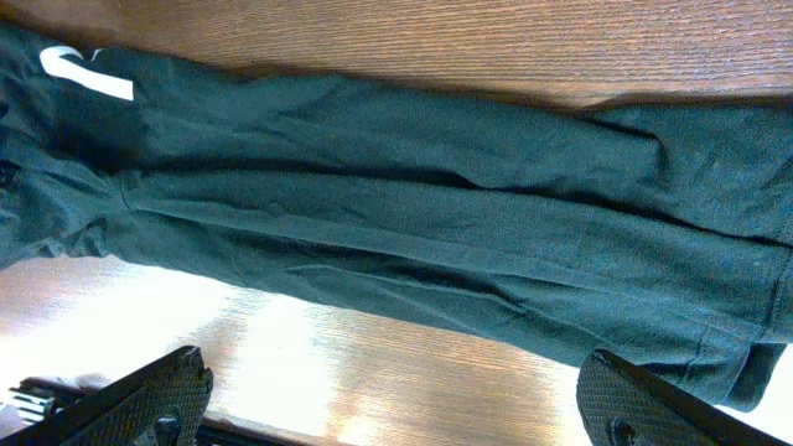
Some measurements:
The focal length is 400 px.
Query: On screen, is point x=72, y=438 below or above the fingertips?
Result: below
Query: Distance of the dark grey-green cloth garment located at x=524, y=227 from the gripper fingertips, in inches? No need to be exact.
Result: 7 inches
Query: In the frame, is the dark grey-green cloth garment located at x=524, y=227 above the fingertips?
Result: yes
